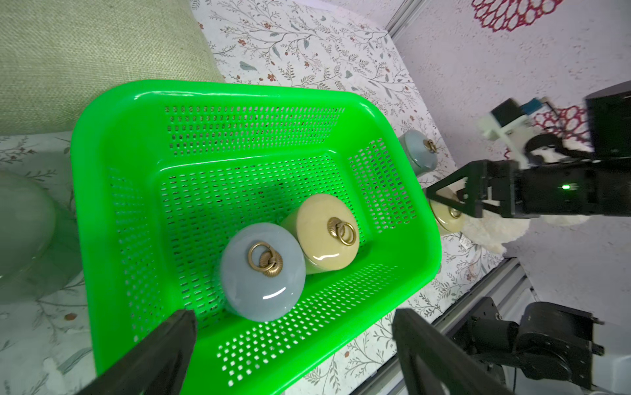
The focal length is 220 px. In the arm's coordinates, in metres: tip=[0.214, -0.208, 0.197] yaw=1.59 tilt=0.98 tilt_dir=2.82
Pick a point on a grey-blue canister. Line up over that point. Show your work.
Grey-blue canister: pixel (263, 274)
Where the gripper would land: (247, 313)
Error right in the picture ~ 0.010 m
Error up in the picture ~ 0.028 m
Picture right, in the arm's axes = (cos(yaw), sin(yaw)) = (cos(1.59), sin(1.59)) = (-0.019, 1.000)
Picture up, in the arm's axes = (-sin(yaw), cos(yaw)) = (-1.000, -0.019)
Move = error right * picture right + error up * picture up = 0.010 * (-0.019, 1.000) + 0.028 * (-1.000, -0.019) = (-0.028, 0.009) m
Target = tip + move = (0.214, -0.208) + (-0.028, 0.009) = (0.186, -0.199) m
Length of the move = sqrt((-0.028)**2 + 0.009**2) = 0.029 m
Already lined up (within 0.02 m)? 0.029 >= 0.02, so no
